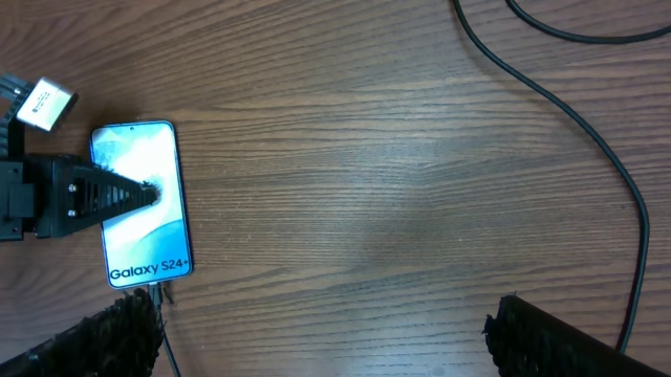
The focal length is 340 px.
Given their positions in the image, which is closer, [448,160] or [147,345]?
[147,345]

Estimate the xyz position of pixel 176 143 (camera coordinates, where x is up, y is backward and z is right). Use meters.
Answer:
(0.044, -0.346, -0.159)

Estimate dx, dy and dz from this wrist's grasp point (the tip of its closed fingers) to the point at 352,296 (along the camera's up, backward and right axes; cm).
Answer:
(-6.7, -21.9, 1.9)

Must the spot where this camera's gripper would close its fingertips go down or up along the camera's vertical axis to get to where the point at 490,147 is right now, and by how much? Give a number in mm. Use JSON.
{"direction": "up", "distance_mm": 69}

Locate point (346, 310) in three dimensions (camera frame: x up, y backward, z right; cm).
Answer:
(-11.5, -31.5, 1.3)

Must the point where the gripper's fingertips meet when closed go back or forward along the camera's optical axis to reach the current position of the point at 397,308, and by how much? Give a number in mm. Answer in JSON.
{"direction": "forward", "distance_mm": 211}

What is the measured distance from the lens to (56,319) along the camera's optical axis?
1.258 feet

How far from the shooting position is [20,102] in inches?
10.52

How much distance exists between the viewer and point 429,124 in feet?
0.981

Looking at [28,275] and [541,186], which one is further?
[28,275]

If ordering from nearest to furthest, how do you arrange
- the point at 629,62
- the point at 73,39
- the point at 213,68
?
the point at 629,62
the point at 213,68
the point at 73,39

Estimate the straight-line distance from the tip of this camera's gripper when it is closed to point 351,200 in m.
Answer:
0.220

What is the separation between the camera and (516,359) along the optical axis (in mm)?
86

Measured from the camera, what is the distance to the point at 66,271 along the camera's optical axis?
0.379 metres

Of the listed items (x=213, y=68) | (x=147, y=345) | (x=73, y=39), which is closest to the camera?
(x=147, y=345)

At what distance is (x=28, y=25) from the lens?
1.273 feet

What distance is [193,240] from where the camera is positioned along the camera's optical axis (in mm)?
346

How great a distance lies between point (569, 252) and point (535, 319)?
24.9cm

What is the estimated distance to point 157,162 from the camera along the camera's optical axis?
1.115ft

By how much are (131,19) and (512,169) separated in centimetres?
40.9

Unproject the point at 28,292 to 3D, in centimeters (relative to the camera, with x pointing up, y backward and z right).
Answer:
(-12.3, -39.1, -35.2)

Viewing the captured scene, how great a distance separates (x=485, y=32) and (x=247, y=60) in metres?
0.219

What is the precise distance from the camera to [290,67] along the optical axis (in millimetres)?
324

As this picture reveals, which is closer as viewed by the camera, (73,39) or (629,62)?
(629,62)

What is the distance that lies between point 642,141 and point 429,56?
0.181m

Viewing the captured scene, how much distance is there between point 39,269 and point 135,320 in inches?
16.76

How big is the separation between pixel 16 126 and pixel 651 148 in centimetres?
50.6
